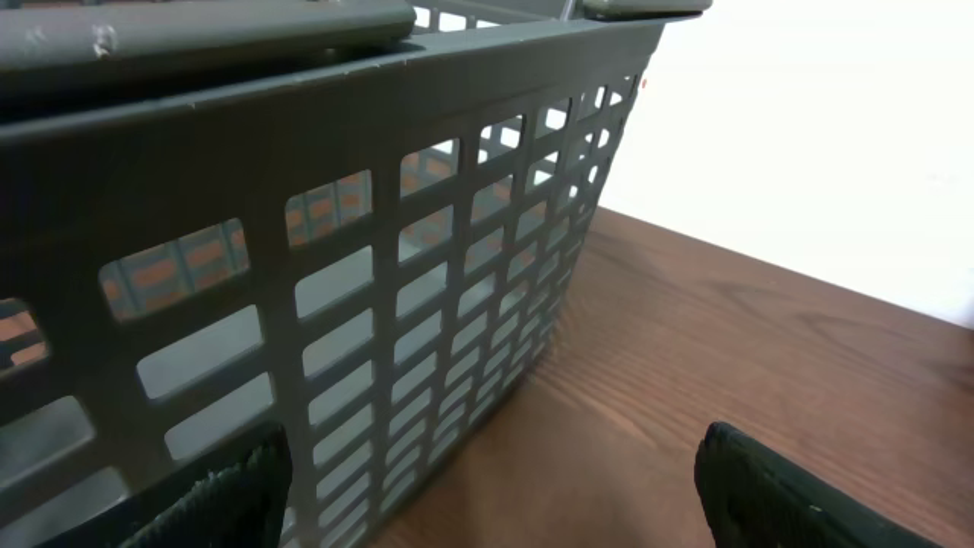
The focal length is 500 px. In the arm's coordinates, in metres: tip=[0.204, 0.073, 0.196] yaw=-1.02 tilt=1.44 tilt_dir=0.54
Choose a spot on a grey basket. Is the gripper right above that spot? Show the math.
Grey basket: at (265, 189)
Where the gripper would land: below the picture
Offset right in the picture ≈ -0.047 m
Offset up in the picture ≈ 0.027 m
Picture right, in the arm's axes = (cos(yaw), sin(yaw)) = (cos(-1.02), sin(-1.02)) = (0.523, -0.852)
Picture up, in the arm's axes = (-sin(yaw), cos(yaw)) = (0.852, 0.523)
Move = offset right × picture right + offset up × picture up = -0.047 × (0.523, -0.852) + 0.027 × (0.852, 0.523) = (-0.002, 0.054) m
New position = tip + move = (0.204, 0.073) + (-0.002, 0.054) = (0.202, 0.127) m
Length of the move = √((-0.002)² + 0.054²) = 0.054 m
Lined up (within 0.02 m)? 0.054 ≥ 0.02, so no
